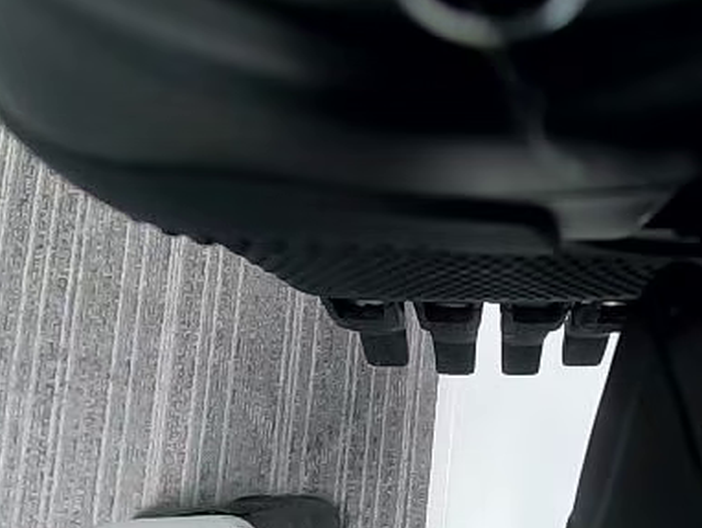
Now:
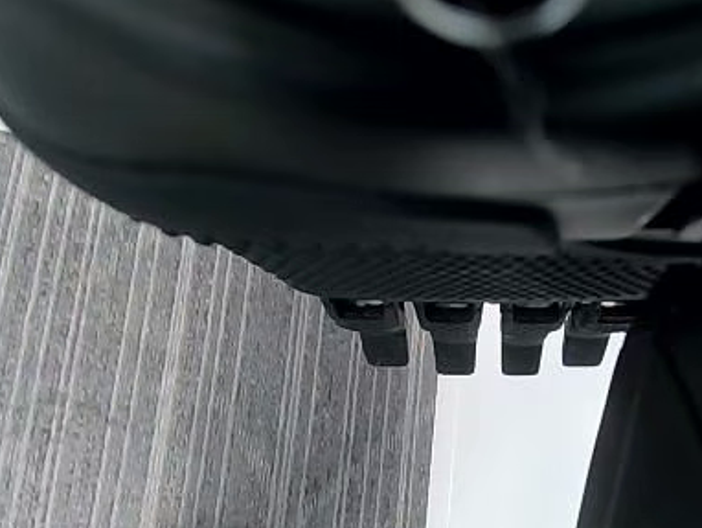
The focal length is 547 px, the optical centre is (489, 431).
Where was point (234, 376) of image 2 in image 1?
[233, 330]
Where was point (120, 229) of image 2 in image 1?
hidden
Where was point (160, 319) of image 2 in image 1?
[157, 271]
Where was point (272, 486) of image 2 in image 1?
[274, 443]
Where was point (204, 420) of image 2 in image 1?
[205, 375]
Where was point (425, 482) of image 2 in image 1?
[429, 440]
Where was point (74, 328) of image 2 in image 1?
[72, 282]
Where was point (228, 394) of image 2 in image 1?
[228, 349]
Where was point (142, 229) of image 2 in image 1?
hidden
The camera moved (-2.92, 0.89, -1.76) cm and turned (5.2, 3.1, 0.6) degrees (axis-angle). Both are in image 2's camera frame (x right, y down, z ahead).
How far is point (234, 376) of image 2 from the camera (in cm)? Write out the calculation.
Same point in image 1: (233, 330)
Lens distortion: small
Without the rotation = (233, 330) rotated by (-5.2, -3.1, -0.6) degrees = (199, 381)
Shift in x = 199 - 234 = -35 px
Pixels from centre = 199 - 489 = -290 px
Depth = (focal length * move right - pixels from centre * move ahead) / shift = (547 * (-2.92) - (-290) * (-1.76)) / (-35) = (-1597.24 - 510.4) / (-35) = -2107.64 / (-35) = 60.2 cm
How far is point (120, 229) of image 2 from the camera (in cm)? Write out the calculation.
Same point in image 1: hidden, so can't triangulate
Depth ≈ 57.8 cm
